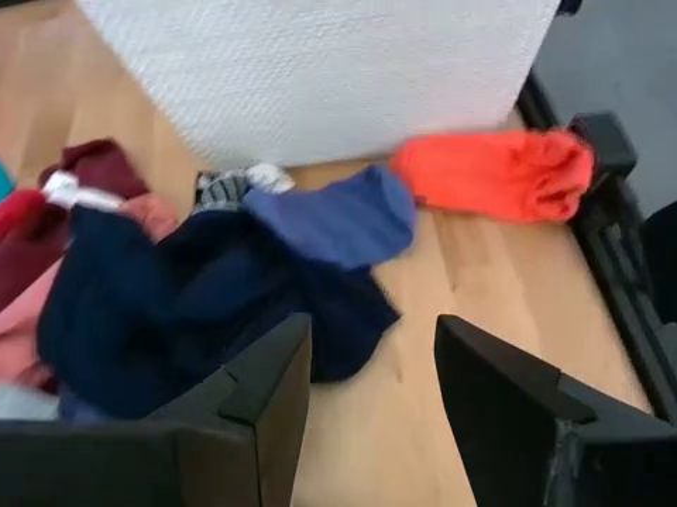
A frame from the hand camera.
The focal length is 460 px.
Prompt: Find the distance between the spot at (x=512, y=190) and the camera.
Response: About 35.1 cm

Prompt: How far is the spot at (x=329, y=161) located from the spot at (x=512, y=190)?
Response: About 15.0 cm

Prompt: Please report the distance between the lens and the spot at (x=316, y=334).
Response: About 28.8 cm

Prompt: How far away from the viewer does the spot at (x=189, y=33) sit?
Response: About 26.5 cm

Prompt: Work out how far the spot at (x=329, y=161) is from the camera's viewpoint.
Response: About 39.4 cm

